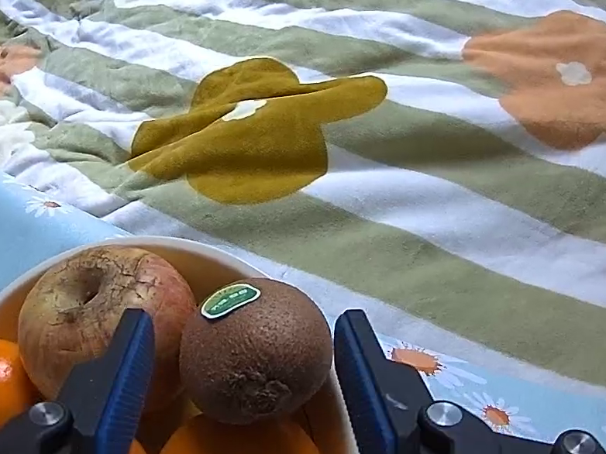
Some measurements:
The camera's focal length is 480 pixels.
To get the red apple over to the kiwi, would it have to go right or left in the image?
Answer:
Right
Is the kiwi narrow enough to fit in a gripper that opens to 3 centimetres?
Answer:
No
